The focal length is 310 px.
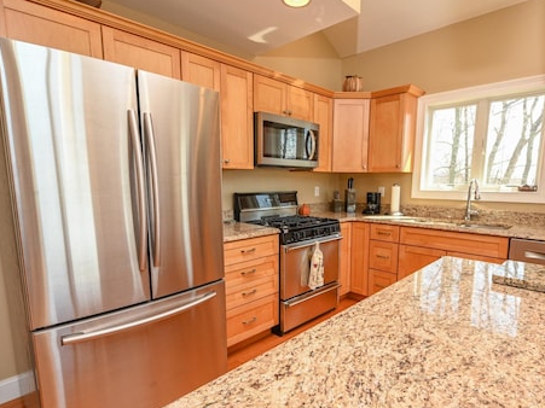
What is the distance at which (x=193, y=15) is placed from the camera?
7.82 feet

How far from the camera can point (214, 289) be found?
5.97 feet

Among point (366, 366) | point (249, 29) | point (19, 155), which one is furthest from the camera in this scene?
point (249, 29)

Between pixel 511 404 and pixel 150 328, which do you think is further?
pixel 150 328

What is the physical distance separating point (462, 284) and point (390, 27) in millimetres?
3115

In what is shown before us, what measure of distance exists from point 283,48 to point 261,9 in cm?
112

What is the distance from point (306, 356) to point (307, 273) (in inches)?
78.2

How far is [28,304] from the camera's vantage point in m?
1.27

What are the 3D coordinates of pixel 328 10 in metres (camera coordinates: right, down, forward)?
(0.39, -1.31, 2.18)

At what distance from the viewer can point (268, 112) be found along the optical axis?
8.87 feet

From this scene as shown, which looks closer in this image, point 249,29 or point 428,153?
point 249,29

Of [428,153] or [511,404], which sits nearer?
[511,404]

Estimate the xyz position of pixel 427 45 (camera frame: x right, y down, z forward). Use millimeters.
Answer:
(1572, -1590, 3120)

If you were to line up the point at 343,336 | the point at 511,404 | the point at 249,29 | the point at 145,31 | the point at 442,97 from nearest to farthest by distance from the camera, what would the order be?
1. the point at 511,404
2. the point at 343,336
3. the point at 145,31
4. the point at 249,29
5. the point at 442,97

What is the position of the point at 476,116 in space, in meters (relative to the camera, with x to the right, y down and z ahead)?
(1.99, -0.84, 2.92)

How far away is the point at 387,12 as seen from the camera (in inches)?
123

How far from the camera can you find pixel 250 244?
2.23 metres

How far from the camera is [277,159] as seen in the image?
274 cm

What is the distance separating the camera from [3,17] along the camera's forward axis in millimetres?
1610

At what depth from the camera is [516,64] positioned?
259cm

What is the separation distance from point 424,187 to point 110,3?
3129 millimetres

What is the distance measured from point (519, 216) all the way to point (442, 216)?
0.64 metres

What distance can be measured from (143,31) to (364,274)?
8.77 feet
